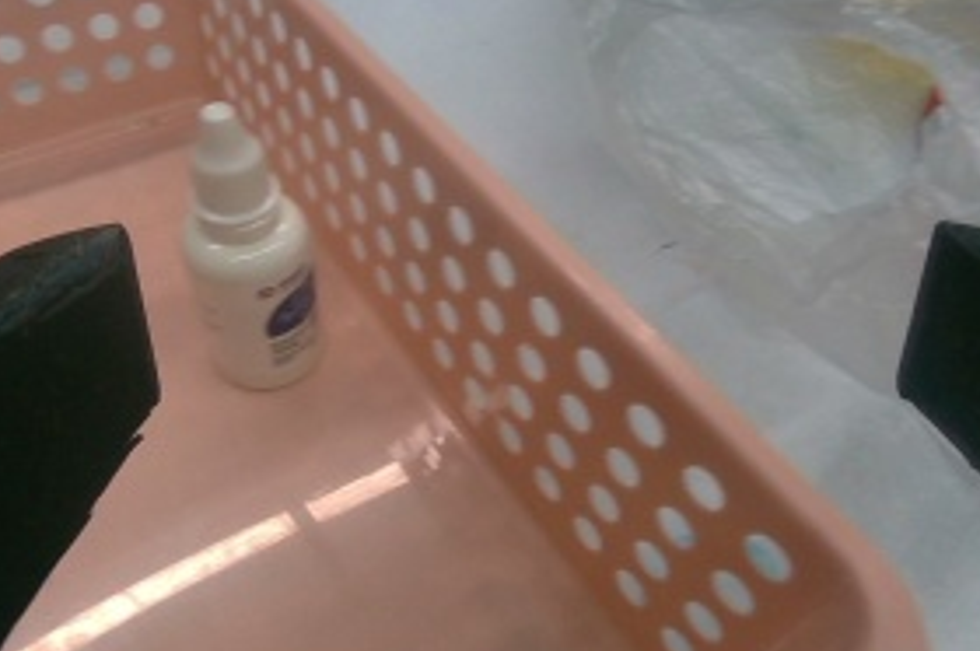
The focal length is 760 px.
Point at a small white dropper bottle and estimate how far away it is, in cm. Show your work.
Position in the image: (246, 271)
Opposite edges: (186, 261), (304, 229)
Size in the image = sqrt((304 - 186)**2 + (261 - 229)**2) = 122 px
Real size ~ 2.9 cm
Depth = focal length * real size / size in the image = 760 * 2.9 / 122 = 18.1 cm
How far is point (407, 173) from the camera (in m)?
0.179
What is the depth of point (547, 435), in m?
0.172
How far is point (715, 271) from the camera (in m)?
0.254
